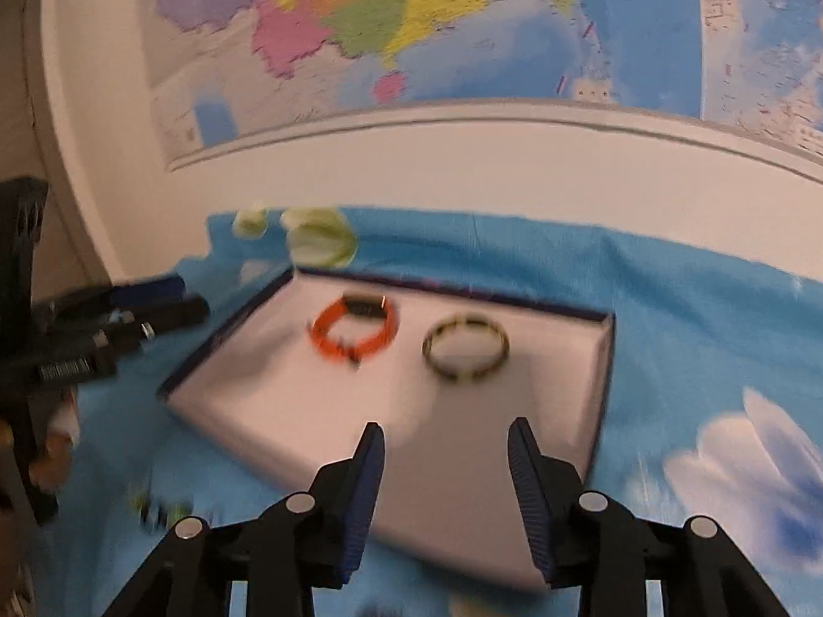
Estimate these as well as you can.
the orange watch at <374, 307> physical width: 3 in
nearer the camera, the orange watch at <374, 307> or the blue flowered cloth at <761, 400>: the blue flowered cloth
